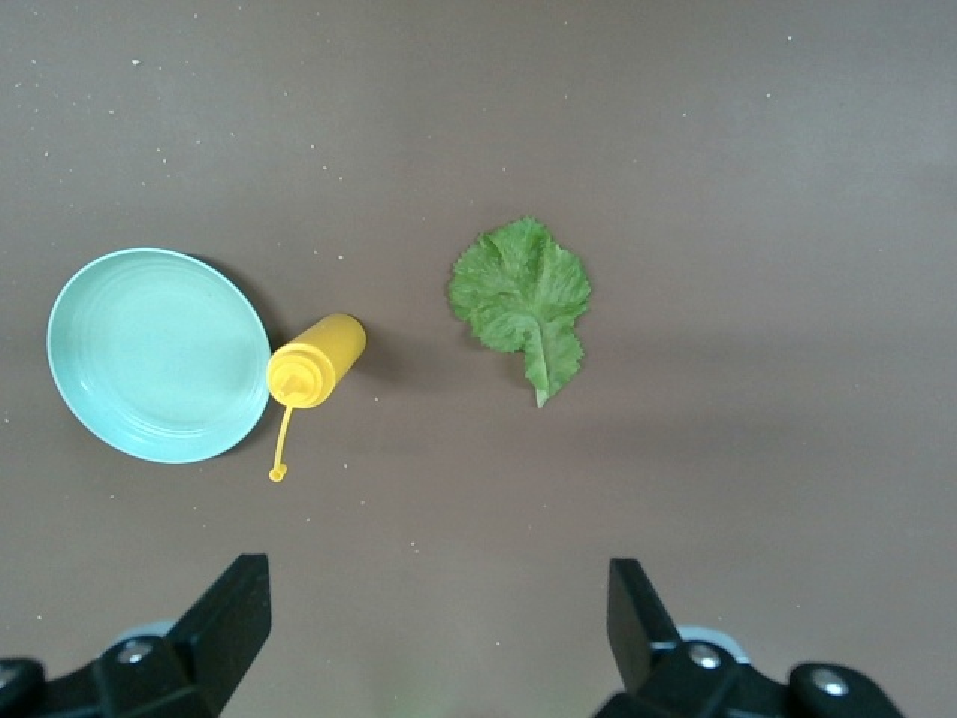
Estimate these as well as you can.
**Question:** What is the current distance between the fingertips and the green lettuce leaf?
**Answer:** 37.9 centimeters.

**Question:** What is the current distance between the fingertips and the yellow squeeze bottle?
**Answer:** 25.3 centimeters.

